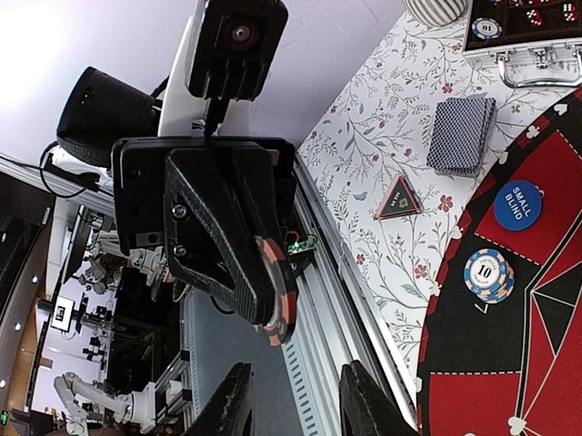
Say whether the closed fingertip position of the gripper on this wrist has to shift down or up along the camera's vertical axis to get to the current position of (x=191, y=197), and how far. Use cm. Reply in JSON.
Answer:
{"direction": "up", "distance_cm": 6.0}

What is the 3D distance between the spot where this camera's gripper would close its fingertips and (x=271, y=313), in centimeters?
2.2

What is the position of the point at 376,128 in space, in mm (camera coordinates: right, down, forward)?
(126, -131, 440)

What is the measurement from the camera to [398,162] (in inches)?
15.03

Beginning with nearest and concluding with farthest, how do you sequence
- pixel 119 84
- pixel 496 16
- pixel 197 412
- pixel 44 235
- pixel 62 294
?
pixel 119 84 < pixel 496 16 < pixel 197 412 < pixel 62 294 < pixel 44 235

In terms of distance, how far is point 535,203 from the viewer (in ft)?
0.70

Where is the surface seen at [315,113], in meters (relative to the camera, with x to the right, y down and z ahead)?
(0.049, -0.223, 0.647)

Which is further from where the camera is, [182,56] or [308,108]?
[308,108]

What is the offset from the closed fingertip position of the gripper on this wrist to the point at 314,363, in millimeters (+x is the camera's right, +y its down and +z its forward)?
(27, 141, 281)

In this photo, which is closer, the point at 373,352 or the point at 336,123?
the point at 373,352

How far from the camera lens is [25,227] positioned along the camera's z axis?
4.46 m

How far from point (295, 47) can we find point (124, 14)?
34.1 centimetres

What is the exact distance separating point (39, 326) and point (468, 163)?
3994mm

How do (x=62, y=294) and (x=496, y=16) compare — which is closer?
(x=496, y=16)

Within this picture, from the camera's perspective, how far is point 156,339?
3.13m

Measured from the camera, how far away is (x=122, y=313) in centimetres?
305.7

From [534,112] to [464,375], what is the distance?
0.866ft

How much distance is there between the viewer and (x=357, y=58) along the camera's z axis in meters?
0.59

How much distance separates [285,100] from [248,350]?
1.621ft

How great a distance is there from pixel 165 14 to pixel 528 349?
2.274 feet

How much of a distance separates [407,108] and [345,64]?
0.848ft

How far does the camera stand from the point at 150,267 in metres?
1.16

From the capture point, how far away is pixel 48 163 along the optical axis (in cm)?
33.8

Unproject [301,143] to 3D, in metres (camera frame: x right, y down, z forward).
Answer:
(0.020, -0.164, 0.687)

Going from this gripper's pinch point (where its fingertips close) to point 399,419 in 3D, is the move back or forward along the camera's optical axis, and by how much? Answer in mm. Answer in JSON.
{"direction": "back", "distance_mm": 35}

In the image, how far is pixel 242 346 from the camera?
1.732 feet

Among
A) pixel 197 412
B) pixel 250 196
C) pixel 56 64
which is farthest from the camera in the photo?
pixel 197 412
